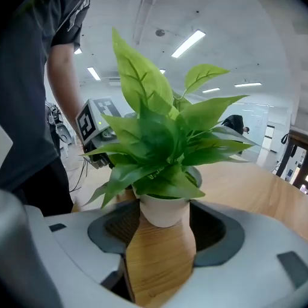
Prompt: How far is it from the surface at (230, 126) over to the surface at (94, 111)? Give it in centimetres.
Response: 187.7

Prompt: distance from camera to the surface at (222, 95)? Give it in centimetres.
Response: 363.8

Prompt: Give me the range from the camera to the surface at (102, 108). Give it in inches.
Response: 6.2

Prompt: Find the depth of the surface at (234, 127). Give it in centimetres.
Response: 121.2

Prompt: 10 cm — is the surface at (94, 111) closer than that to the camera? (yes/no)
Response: no

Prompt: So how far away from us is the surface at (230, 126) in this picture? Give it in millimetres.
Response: 1252

